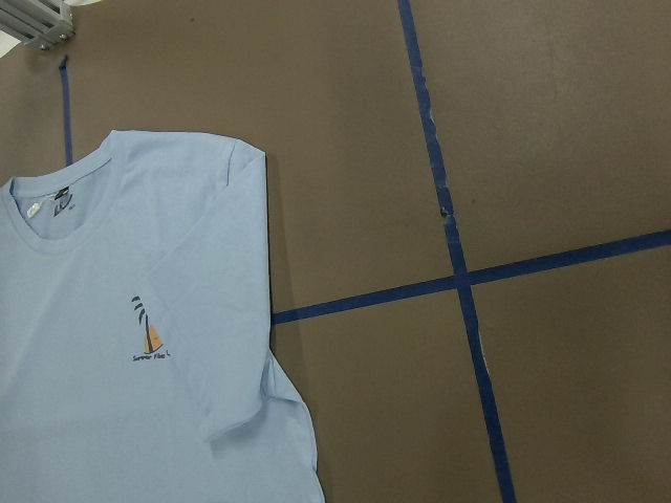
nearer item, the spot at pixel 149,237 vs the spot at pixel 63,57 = The spot at pixel 149,237.
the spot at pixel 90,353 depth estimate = 496 millimeters.
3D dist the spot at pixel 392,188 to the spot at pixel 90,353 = 351 millimeters.
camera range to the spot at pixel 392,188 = 397 millimeters.
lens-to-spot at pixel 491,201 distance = 365 millimeters.
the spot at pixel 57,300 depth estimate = 526 millimeters.
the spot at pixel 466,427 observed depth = 350 millimeters.
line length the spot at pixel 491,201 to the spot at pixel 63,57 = 528 millimeters.
